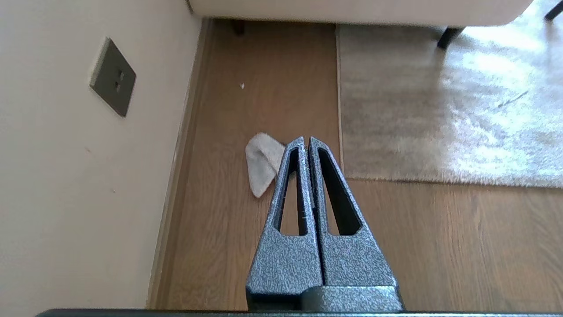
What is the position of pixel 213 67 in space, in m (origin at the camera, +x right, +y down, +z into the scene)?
(-0.204, -0.294, 0.869)

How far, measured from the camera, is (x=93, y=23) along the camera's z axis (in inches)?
14.56

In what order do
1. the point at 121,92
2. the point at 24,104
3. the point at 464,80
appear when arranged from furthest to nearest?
1. the point at 464,80
2. the point at 121,92
3. the point at 24,104

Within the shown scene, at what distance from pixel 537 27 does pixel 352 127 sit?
0.743m

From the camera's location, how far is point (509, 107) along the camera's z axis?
0.821 m

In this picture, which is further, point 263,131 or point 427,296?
point 263,131

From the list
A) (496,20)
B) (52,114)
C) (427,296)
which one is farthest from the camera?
(496,20)

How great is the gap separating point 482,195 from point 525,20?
65.9 cm

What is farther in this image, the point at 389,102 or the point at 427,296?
the point at 389,102

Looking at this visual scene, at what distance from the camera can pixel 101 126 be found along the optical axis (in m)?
0.399

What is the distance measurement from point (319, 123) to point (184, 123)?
360mm

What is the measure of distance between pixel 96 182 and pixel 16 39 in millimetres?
191

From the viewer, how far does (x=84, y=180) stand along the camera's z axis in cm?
37.0

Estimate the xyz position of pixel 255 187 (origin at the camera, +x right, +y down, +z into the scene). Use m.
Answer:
(-0.062, 0.056, 0.705)

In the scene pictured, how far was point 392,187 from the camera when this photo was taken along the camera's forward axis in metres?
0.743

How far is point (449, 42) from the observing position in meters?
0.877

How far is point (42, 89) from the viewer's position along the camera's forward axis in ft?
0.980

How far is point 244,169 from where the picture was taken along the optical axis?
2.476 ft

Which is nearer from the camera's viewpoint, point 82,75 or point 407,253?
point 82,75

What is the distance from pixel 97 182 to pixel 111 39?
201 millimetres

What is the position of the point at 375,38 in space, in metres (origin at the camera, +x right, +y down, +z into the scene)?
(0.300, -0.402, 0.905)

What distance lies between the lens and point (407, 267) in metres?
0.675

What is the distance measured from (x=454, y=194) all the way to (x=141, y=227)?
0.736 m
